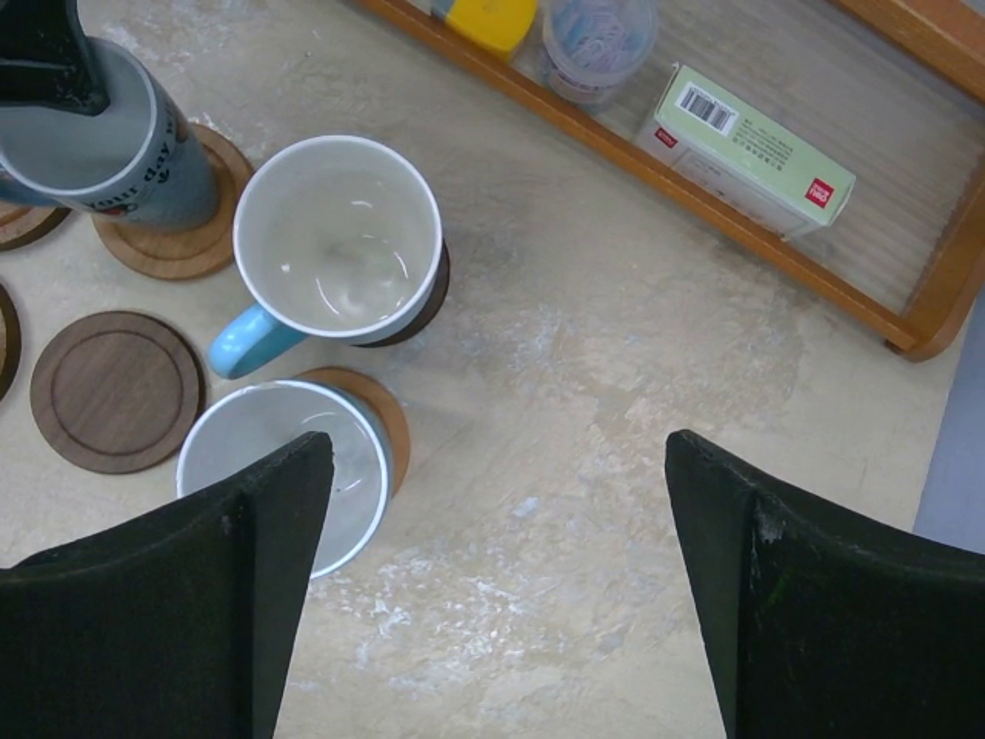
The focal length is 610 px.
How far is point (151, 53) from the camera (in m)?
0.340
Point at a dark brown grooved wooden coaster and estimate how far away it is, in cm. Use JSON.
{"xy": [117, 384], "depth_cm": 33.0}
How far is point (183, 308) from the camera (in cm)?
34.0
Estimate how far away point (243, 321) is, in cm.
24.3
